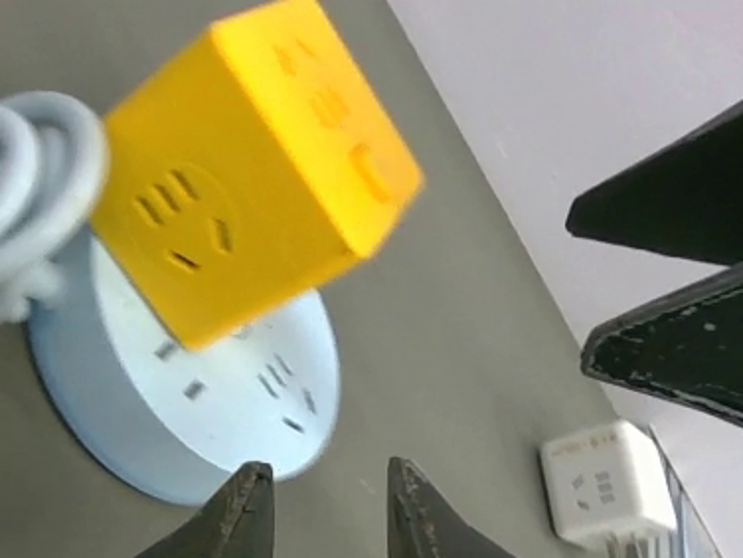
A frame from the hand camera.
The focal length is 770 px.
Suppose the wrist-camera picture is spun 180 degrees. Of the white adapter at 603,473 or the yellow cube at 265,173, which ends up closer to the image's top? the white adapter
If the white adapter were knocked directly away from the yellow cube at 265,173, would it slide toward the right or left edge of the picture? right
In a depth map where nearer surfaces are rendered brighter, which of the white adapter or the yellow cube at 265,173 would appear darker? the white adapter
In a camera coordinate system whose z axis points into the scene, would the yellow cube at 265,173 sit at a lower z than the white adapter? yes
If I exchange the positions of the white adapter and the yellow cube at 265,173, which way does the yellow cube at 265,173 travel in this photo, left or right? right
